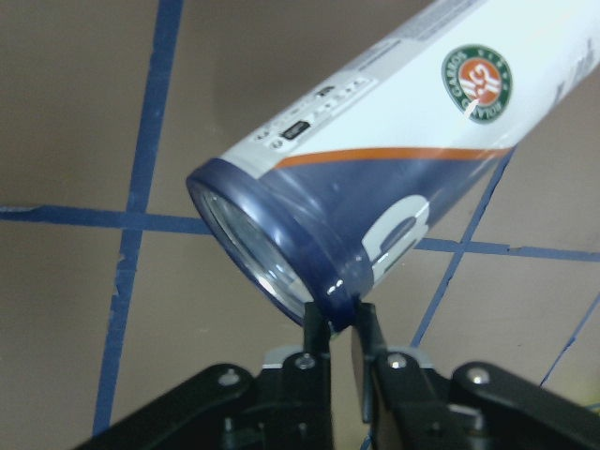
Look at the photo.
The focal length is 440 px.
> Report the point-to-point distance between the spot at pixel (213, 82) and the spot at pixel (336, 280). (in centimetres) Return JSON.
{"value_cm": 12.4}
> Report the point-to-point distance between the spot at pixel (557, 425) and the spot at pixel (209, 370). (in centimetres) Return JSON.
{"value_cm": 7.8}
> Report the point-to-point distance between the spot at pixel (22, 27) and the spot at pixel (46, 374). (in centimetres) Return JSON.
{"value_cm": 18.1}
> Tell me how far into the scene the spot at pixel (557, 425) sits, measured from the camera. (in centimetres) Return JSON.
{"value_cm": 8.8}
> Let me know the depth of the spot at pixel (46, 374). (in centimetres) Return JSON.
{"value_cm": 24.4}
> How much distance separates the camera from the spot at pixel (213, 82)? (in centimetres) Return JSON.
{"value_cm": 20.8}
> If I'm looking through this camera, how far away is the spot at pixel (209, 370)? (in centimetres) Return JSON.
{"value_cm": 11.0}
